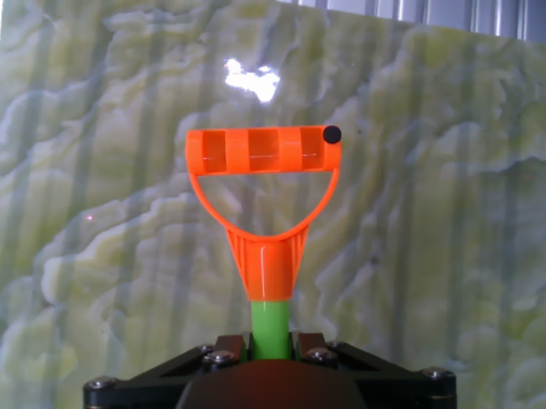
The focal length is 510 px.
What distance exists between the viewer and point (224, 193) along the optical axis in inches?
14.84

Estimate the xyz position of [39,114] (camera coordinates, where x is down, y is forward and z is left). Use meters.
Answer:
(-0.065, 0.373, 0.168)

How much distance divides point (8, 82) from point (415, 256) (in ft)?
1.059

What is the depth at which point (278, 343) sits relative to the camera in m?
0.156

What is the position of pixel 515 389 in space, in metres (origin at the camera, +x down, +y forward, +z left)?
(0.136, 0.379, -0.179)

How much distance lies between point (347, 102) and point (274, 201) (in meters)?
0.095

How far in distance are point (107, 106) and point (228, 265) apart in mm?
146

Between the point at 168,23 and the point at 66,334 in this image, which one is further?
the point at 168,23

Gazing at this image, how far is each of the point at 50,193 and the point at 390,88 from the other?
0.863 feet

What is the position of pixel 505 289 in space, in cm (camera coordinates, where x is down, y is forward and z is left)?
(6.4, 38.6, -17.5)

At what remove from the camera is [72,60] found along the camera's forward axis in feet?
1.241

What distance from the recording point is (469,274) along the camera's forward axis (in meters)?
0.385

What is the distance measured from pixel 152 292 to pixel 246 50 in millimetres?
192

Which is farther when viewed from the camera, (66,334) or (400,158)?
(400,158)

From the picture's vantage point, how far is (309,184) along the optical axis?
0.382 m

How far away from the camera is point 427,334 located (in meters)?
0.378

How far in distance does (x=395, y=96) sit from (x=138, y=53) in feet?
0.645

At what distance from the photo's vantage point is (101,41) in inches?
15.02

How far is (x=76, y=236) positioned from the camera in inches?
14.41

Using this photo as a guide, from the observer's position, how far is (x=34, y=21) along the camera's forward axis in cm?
37.9

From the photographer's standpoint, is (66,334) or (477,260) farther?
(477,260)
